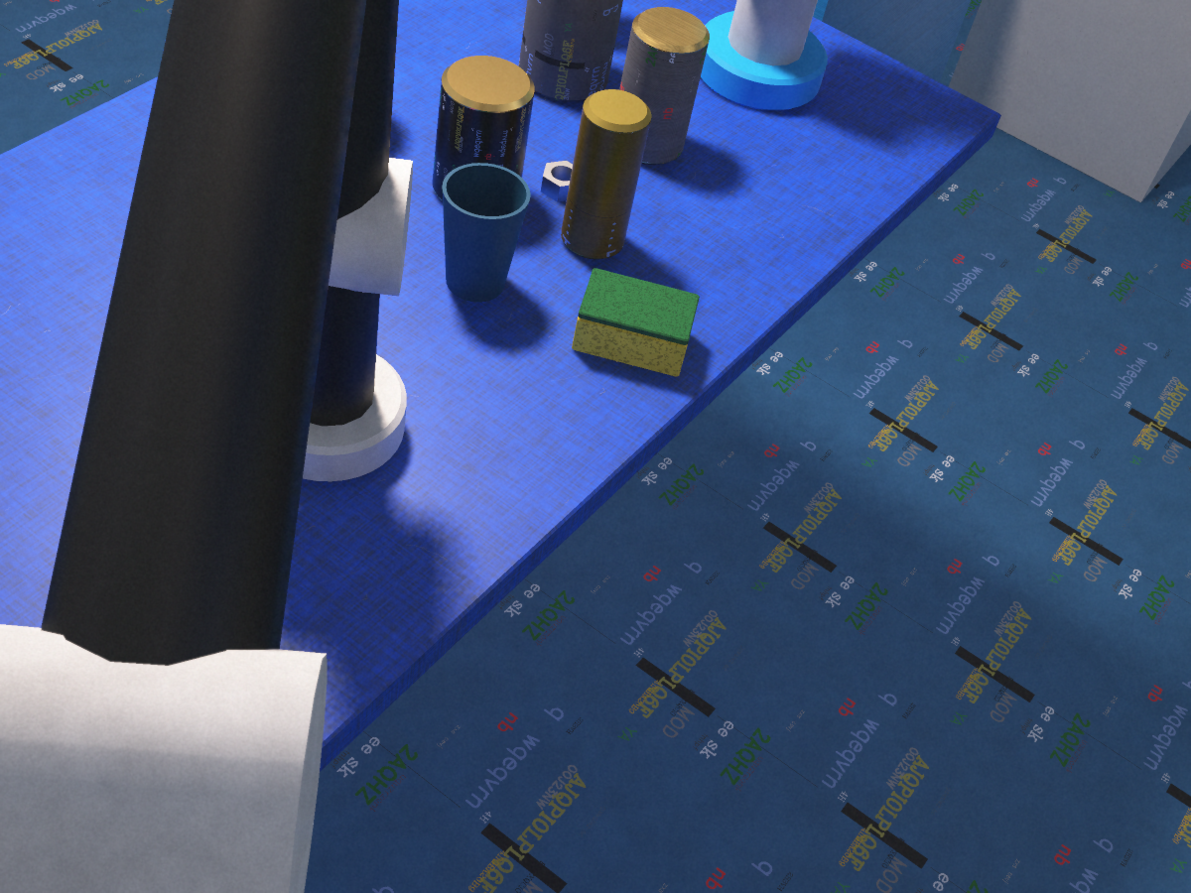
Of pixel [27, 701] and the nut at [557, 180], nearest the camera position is pixel [27, 701].
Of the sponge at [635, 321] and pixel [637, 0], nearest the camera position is the sponge at [635, 321].
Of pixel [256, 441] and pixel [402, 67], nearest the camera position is pixel [256, 441].
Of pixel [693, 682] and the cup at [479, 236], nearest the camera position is the cup at [479, 236].
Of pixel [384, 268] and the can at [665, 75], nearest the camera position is pixel [384, 268].
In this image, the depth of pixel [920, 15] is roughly two hundred sixty-one centimetres.
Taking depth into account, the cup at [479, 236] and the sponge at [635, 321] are thirteen centimetres apart.
